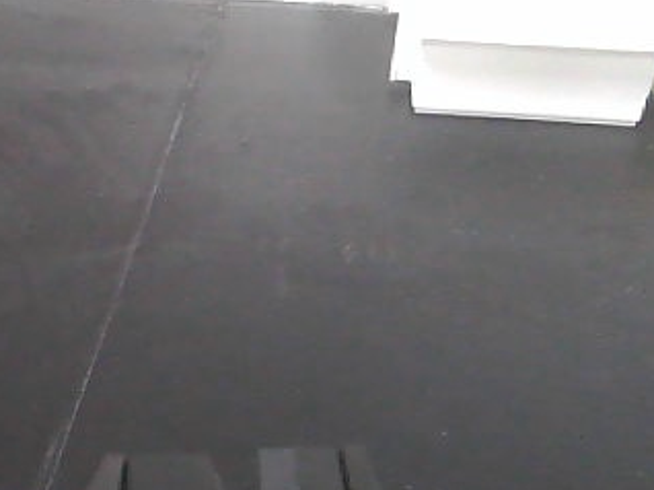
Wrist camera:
Prompt: How far would I have to move to get from the spot at (241, 25) to the spot at (558, 309) in a straight line (centimeters)?
Response: 37.3 centimetres

Prompt: Depth estimate for the spot at (116, 7), please. In centimeters, please.
Response: About 74.7 centimetres.

Prompt: From the camera, how far is the spot at (58, 334) (centimeters)?
Response: The depth is 39.3 centimetres.

Prompt: What's the camera depth reading for the spot at (328, 326) (centimeters)?
Response: Estimated at 41.5 centimetres.

Prompt: quick check: the spot at (241, 25) or the spot at (558, 309) closer to cam?
Response: Should be the spot at (558, 309).

Prompt: What is the distance between the spot at (408, 266) and the spot at (58, 334), measured point to point (centimeters)?
Response: Around 15.9 centimetres.

